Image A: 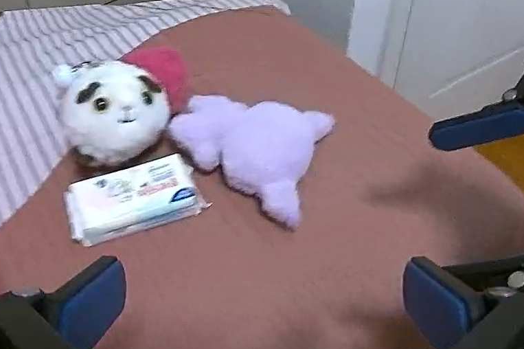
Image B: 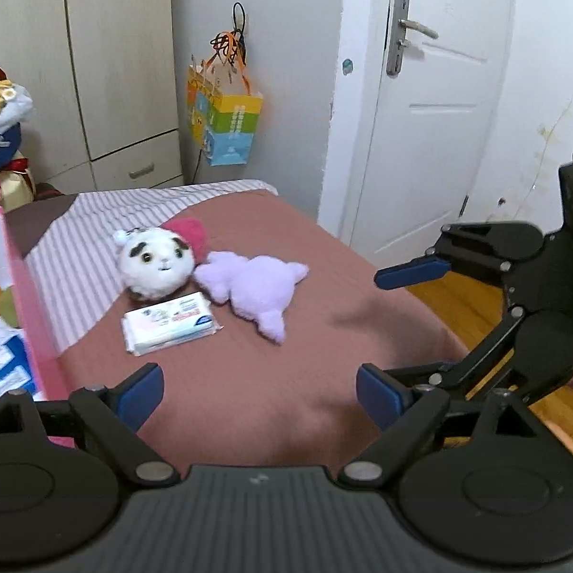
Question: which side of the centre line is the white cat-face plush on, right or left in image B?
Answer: left

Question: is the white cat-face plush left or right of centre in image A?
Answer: left

